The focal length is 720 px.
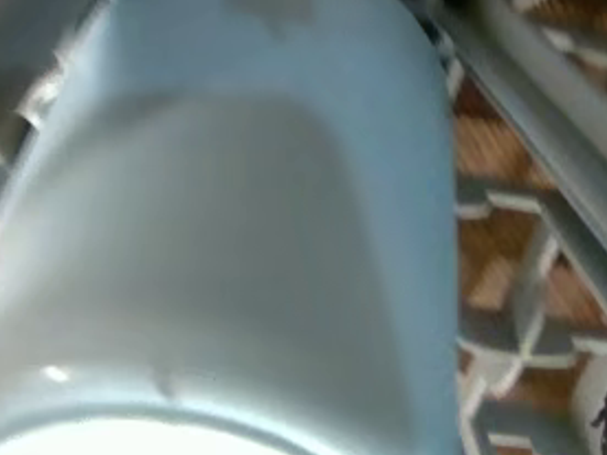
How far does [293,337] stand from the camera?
0.071 meters

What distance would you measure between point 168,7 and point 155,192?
0.037m

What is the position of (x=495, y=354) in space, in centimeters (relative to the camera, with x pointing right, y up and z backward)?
(4.6, -3.0, -17.7)

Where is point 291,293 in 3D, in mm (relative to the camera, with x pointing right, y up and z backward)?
(-1, -7, -74)

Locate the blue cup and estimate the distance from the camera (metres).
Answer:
[221, 251], 0.074 metres

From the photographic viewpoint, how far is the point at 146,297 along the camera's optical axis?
0.229ft

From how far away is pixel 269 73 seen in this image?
0.092 meters

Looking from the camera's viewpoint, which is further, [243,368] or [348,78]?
[348,78]

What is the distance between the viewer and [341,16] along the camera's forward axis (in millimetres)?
106

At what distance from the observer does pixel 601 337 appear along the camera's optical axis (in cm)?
18.5

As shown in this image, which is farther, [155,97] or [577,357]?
[577,357]

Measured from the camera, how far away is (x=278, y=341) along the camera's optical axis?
0.070m

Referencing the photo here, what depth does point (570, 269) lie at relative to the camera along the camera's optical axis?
0.176 m

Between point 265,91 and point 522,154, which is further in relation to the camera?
point 522,154

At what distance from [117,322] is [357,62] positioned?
0.053 metres

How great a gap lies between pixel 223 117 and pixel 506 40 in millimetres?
57

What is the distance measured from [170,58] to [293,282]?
3.8 centimetres

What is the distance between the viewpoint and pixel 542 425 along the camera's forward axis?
0.208m
